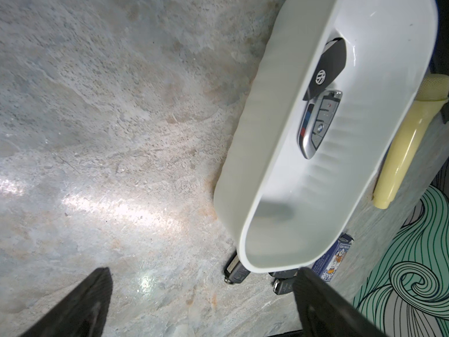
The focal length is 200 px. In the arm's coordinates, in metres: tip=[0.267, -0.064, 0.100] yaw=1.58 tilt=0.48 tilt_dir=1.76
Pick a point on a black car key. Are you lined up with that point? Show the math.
Black car key: at (236, 273)
Spot straight below the gripper: (153, 189)
Error right in the image ≈ 0.090 m
Error up in the image ≈ -0.129 m
Image right, in the arm's axes = (cos(yaw), sin(yaw)) = (cos(1.58), sin(1.58)) = (-0.009, 1.000)
Image up, in the arm's axes = (-sin(yaw), cos(yaw)) = (-1.000, -0.009)
Move = error right * image right + error up * image up = 0.090 * (-0.009, 1.000) + (-0.129) * (-1.000, -0.009) = (0.128, 0.091) m
Goal = tip + move = (0.267, -0.064) + (0.128, 0.091) = (0.395, 0.027) m
Distance to move = sqrt(0.128^2 + 0.091^2) = 0.157 m
Lined up (within 0.02 m)? 0.157 >= 0.02, so no
